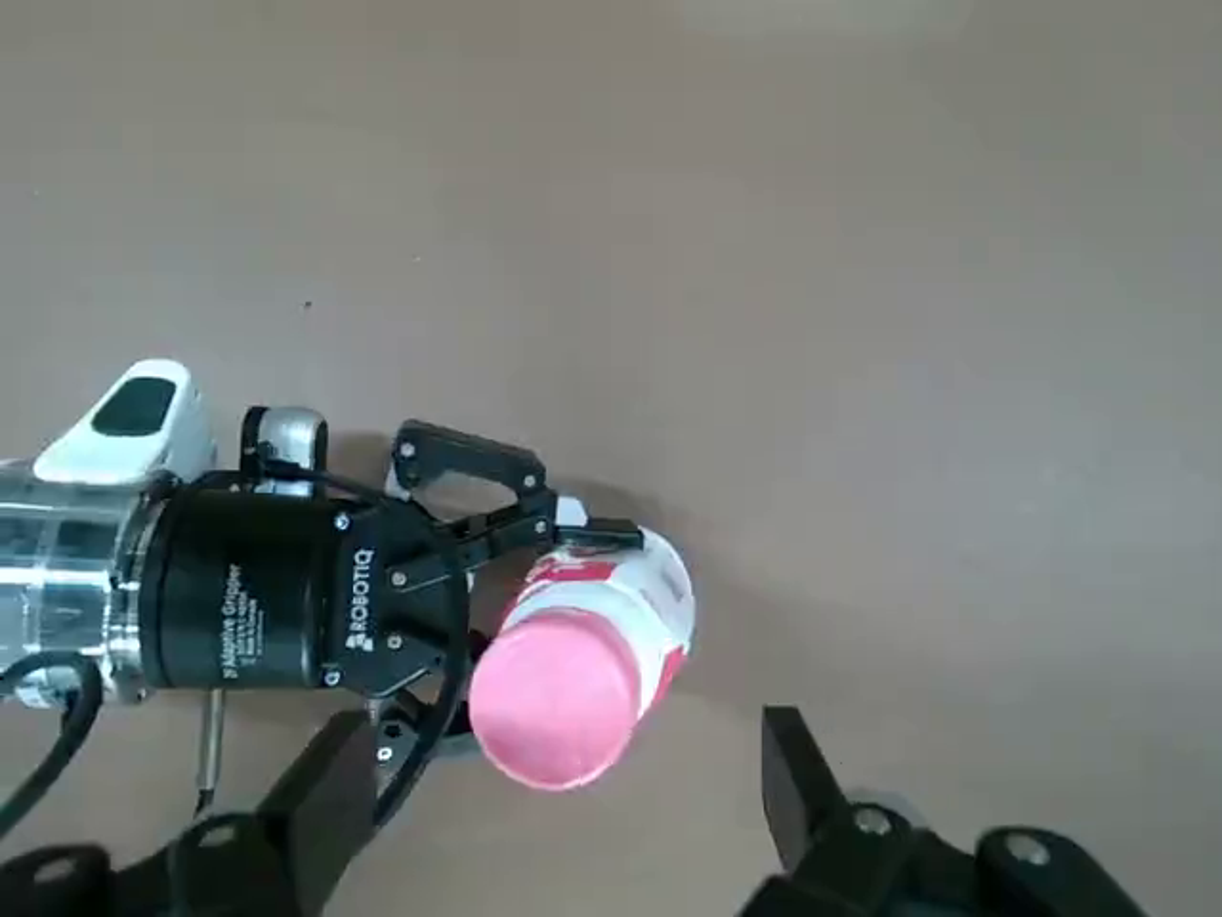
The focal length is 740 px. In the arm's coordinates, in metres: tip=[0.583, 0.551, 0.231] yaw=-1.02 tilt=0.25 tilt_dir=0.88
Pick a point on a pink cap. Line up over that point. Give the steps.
Pink cap: pixel (554, 702)
Going straight down, the gripper lands at: (590, 692)
Error right in the picture ≈ -0.009 m
Error up in the picture ≈ -0.003 m
Picture right, in the arm's axes = (cos(yaw), sin(yaw)) = (cos(-1.02), sin(-1.02)) = (0.523, -0.852)
Picture up, in the arm's axes = (-sin(yaw), cos(yaw)) = (0.852, 0.523)
Move = error right × picture right + error up × picture up = -0.009 × (0.523, -0.852) + (-0.003) × (0.852, 0.523) = (-0.007, 0.006) m
Target = tip + move = (0.583, 0.551) + (-0.007, 0.006) = (0.576, 0.557) m
Length of the move = √((-0.007)² + 0.006²) = 0.009 m
Already lined up (within 0.02 m)? 0.009 < 0.02, so yes
